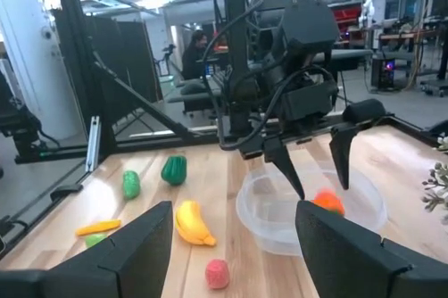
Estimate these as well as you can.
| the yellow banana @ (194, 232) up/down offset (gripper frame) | 15.9 cm down |
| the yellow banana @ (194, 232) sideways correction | 3.0 cm left |
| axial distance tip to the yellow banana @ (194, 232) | 22.2 cm |
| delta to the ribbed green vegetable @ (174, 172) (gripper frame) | 7.5 cm left / 15.1 cm down / 40.4 cm forward |
